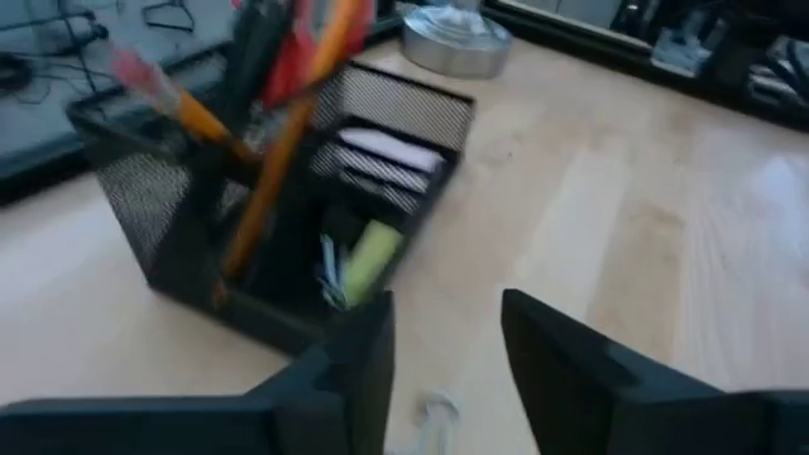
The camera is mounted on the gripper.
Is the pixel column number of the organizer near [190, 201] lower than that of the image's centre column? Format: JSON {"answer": "yes"}
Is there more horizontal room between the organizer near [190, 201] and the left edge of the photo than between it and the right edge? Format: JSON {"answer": "no"}
